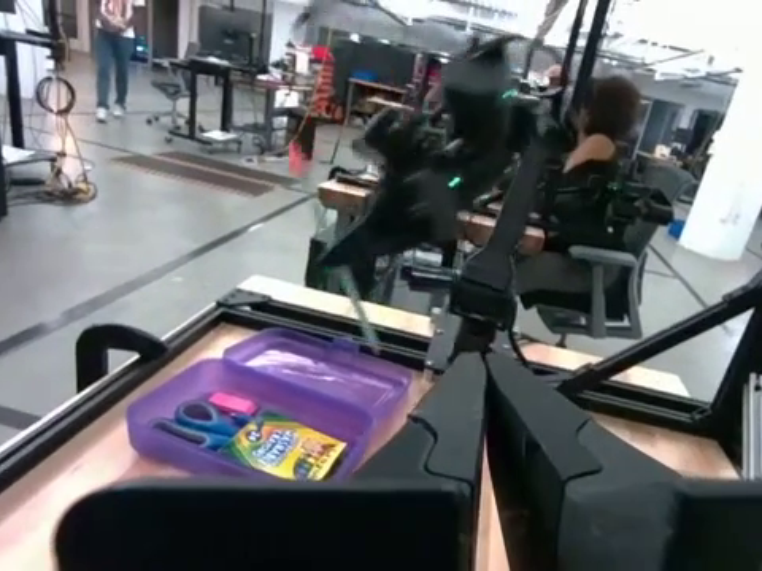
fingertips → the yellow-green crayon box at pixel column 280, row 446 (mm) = 438
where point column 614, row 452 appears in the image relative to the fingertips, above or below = below
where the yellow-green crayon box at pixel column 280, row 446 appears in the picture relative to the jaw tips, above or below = below
